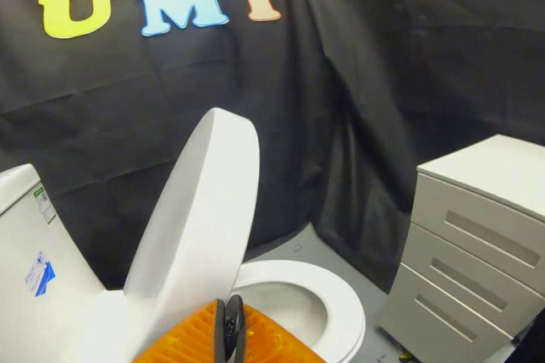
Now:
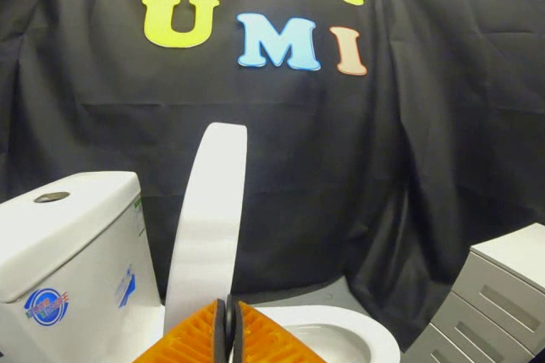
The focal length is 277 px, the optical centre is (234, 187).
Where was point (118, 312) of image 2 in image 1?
[38, 300]
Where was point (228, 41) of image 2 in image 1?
[128, 16]
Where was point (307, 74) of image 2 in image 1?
[216, 28]
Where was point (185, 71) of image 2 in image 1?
[91, 55]
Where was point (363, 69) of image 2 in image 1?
[276, 14]
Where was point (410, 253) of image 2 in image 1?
[370, 187]
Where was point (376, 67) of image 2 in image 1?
[291, 10]
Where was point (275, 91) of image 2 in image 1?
[186, 52]
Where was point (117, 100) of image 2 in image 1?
[32, 100]
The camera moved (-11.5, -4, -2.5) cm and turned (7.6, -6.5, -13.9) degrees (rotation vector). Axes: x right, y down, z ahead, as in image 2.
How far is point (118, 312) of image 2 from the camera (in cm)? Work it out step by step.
In image 1: (38, 300)
Lens distortion: too large to triangulate
Estimated depth ≈ 29.5 cm
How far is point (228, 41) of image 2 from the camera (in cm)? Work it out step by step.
In image 1: (128, 16)
Lens distortion: too large to triangulate
Estimated depth ≈ 100.6 cm
